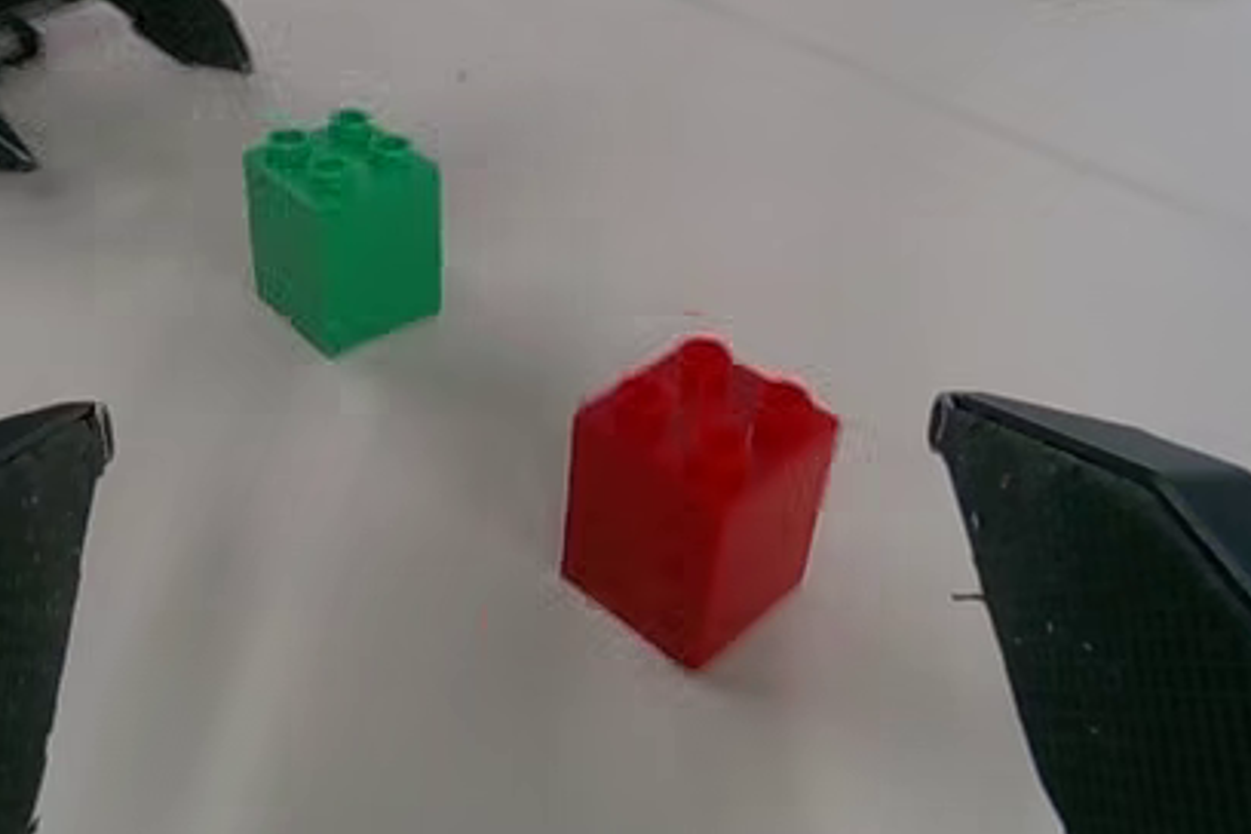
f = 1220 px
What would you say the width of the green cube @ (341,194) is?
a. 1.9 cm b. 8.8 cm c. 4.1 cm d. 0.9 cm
c

